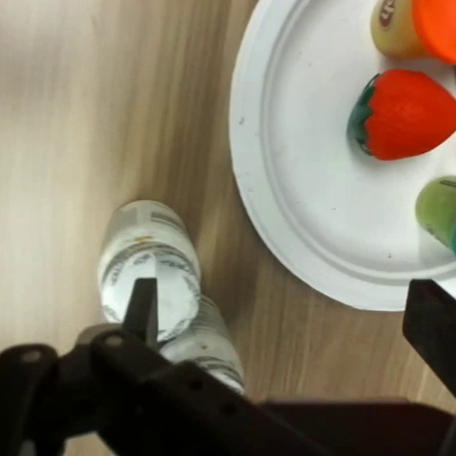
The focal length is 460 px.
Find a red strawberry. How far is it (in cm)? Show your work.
Position in the image: (403, 114)
Edges: (407, 157), (422, 73)
Span in pixels = √((422 − 407)² + (157 − 73)²) = 85 px
Physical span ≈ 3.9 cm
Depth = focal length × physical span ÷ span in pixels = 460 × 3.9 ÷ 85 = 21.1 cm
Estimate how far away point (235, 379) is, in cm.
20.3
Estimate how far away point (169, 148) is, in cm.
25.3
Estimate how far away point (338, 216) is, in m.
0.273
